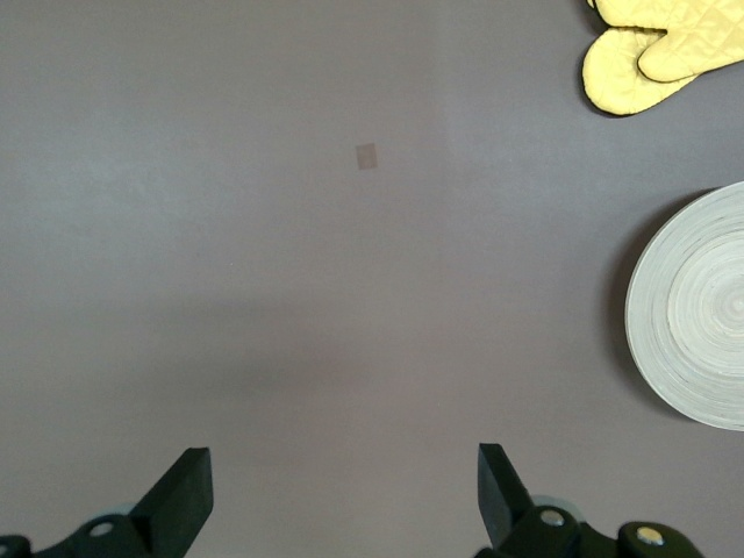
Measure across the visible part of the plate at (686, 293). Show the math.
Physical size ≈ 24.9 cm
Edges: (684, 208), (684, 413)
Apparent size = 413 − 208 = 205 px
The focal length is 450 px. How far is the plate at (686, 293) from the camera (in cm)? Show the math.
Depth = focal length × physical size / apparent size = 450 × 24.9 / 205 = 54.7 cm
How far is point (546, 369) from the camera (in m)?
0.577
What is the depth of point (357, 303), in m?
0.580
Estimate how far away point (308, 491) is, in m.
0.620
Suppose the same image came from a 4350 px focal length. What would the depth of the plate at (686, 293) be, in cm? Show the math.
Depth = focal length × physical size / apparent size = 4350 × 24.9 / 205 = 528.4 cm
